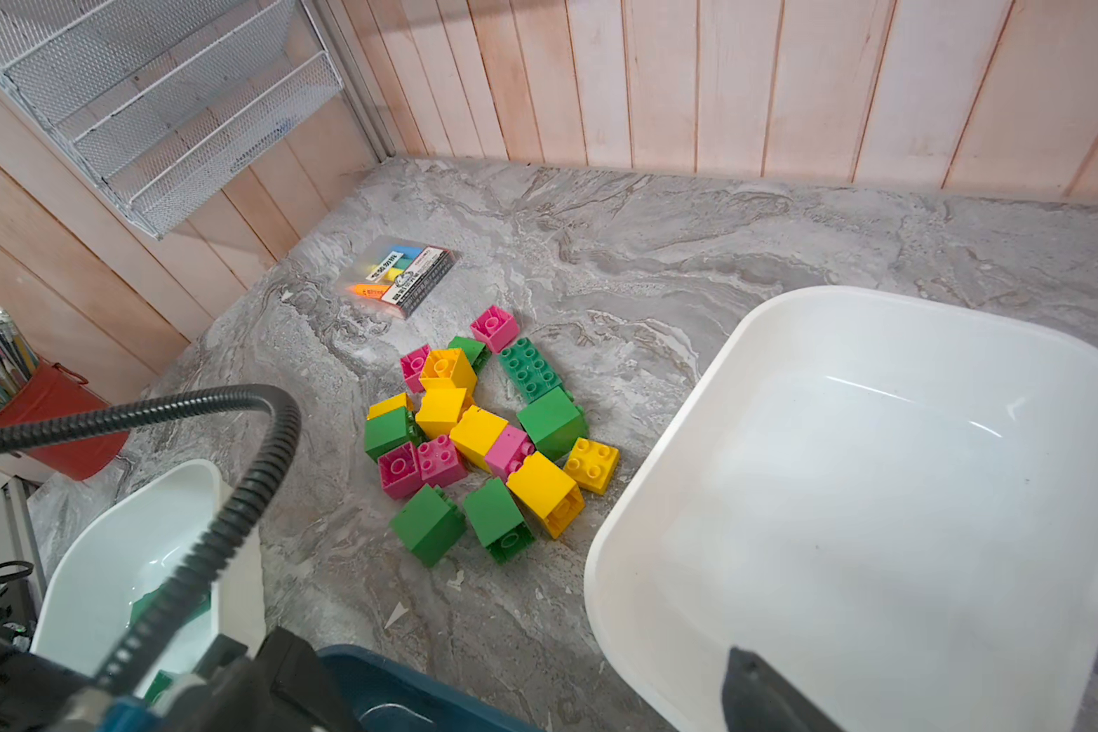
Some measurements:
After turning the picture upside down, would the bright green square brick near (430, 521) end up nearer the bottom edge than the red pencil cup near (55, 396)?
no

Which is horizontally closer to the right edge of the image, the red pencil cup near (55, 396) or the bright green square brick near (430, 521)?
the bright green square brick

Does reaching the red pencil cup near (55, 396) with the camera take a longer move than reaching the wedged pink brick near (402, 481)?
yes

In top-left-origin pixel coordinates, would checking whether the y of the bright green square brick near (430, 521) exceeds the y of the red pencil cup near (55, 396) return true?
yes

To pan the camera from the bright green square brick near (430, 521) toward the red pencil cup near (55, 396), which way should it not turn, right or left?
right

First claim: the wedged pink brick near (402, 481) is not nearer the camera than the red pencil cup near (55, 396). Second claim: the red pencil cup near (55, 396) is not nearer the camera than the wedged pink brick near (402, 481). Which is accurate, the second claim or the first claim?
the second claim

